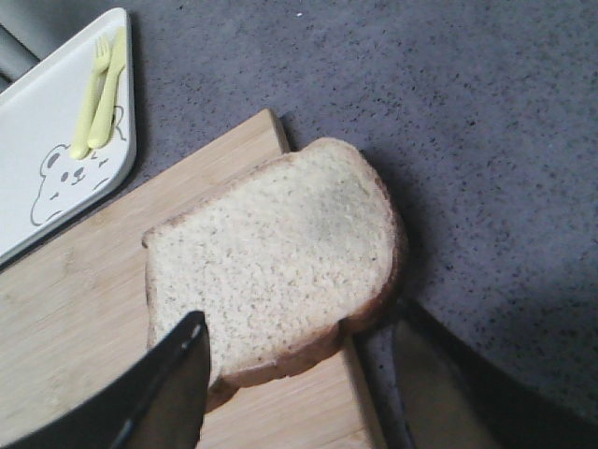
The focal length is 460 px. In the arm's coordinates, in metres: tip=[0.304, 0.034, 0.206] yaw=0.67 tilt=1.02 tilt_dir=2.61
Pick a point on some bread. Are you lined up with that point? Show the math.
Bread: pixel (290, 259)
Spot straight below the gripper: (432, 401)
Gap right in the image ≈ -0.045 m
Gap up in the image ≈ 0.060 m
Image right, in the arm's axes = (cos(yaw), sin(yaw)) = (cos(0.67), sin(0.67)) = (0.784, 0.621)
Image up, in the arm's axes = (-sin(yaw), cos(yaw)) = (-0.621, 0.784)
Move = gap right × image right + gap up × image up = -0.045 × (0.784, 0.621) + 0.060 × (-0.621, 0.784) = (-0.073, 0.019) m
Target = tip + move = (0.304, 0.034) + (-0.073, 0.019) = (0.231, 0.053) m
Length of the move = √((-0.073)² + 0.019²) = 0.075 m
Lined up (within 0.02 m)? 0.075 ≥ 0.02, so no
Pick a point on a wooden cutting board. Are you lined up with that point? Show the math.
Wooden cutting board: pixel (73, 312)
Spot straight below the gripper: (432, 401)
Gap right in the image ≈ -0.215 m
Gap up in the image ≈ 0.072 m
Image right, in the arm's axes = (cos(yaw), sin(yaw)) = (cos(0.67), sin(0.67)) = (0.784, 0.621)
Image up, in the arm's axes = (-sin(yaw), cos(yaw)) = (-0.621, 0.784)
Move = gap right × image right + gap up × image up = -0.215 × (0.784, 0.621) + 0.072 × (-0.621, 0.784) = (-0.213, -0.077) m
Target = tip + move = (0.304, 0.034) + (-0.213, -0.077) = (0.091, -0.043) m
Length of the move = √((-0.213)² + (-0.077)²) = 0.226 m
Lined up (within 0.02 m)? 0.226 ≥ 0.02, so no
